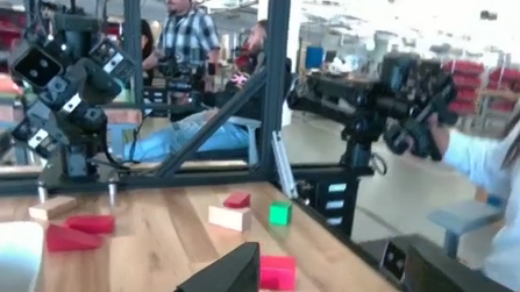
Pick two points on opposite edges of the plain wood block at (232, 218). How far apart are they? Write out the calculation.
Actual size ≈ 6.8 cm
Edge pixels: (208, 216), (250, 220)
Apparent size = √((250 − 208)² + (220 − 216)²) = 42 px
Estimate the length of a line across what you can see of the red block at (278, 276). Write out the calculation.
Actual size ≈ 3.9 cm
Edge pixels: (278, 256), (278, 290)
Apparent size = 290 − 256 = 34 px
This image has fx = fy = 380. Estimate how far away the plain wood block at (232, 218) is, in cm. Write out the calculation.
Depth = focal length × actual size / apparent size = 380 × 6.8 / 42 = 61.5 cm
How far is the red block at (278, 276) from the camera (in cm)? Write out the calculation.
Depth = focal length × actual size / apparent size = 380 × 3.9 / 34 = 43.6 cm
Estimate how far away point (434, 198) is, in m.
3.134
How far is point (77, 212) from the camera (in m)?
0.598
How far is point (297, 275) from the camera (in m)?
0.480
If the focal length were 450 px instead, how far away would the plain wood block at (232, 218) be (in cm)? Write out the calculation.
Depth = focal length × actual size / apparent size = 450 × 6.8 / 42 = 72.9 cm
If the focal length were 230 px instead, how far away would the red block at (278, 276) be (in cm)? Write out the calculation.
Depth = focal length × actual size / apparent size = 230 × 3.9 / 34 = 26.4 cm
